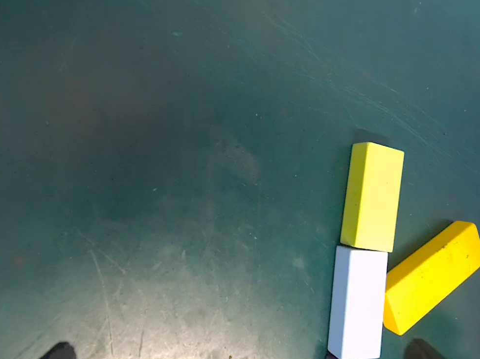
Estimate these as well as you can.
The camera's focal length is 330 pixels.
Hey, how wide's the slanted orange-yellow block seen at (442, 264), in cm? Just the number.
3.5
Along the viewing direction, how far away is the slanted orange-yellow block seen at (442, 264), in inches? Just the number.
8.6
